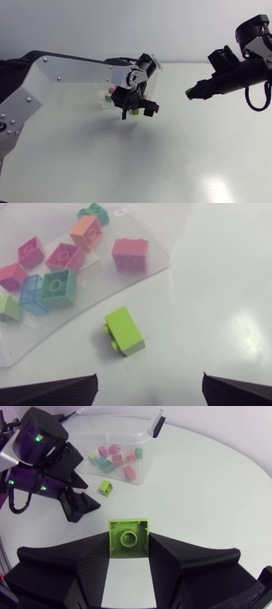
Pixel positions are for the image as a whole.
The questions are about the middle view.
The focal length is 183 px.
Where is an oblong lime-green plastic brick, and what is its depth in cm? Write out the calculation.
Location: (123, 332)
Edge pixels: (112, 338), (136, 325)
Size in the image = sqrt((136 - 112)^2 + (338 - 325)^2) = 27 px
Real size: about 2.1 cm
Depth = focal length * real size / size in the image = 183 * 2.1 / 27 = 14.2 cm
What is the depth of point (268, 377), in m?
0.153
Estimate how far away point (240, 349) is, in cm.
16.1
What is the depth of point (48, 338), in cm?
16.9
